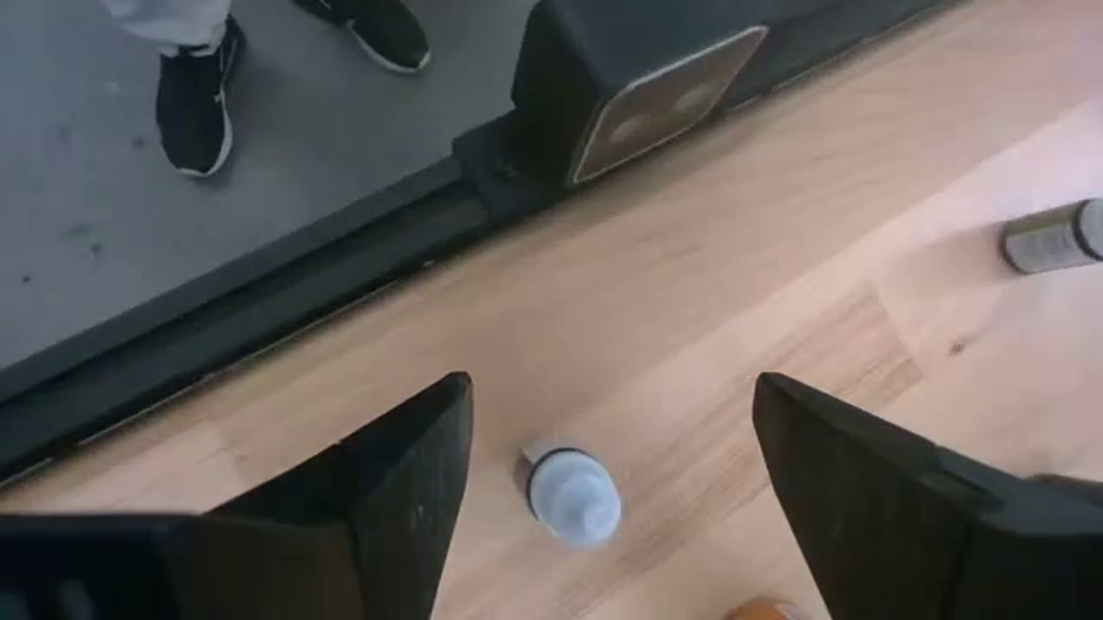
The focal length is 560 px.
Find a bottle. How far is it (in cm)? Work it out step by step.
Pixel: (1052, 240)
Endpoints: (1049, 211), (1059, 267)
Span in pixels = √((1059 - 1049)² + (267 - 211)²) = 57 px
True span ≈ 1.7 cm
Depth = focal length × true span / span in pixels = 560 × 1.7 / 57 = 16.7 cm
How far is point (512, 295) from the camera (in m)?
0.155
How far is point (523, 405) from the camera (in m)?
0.151
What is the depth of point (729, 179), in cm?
17.0
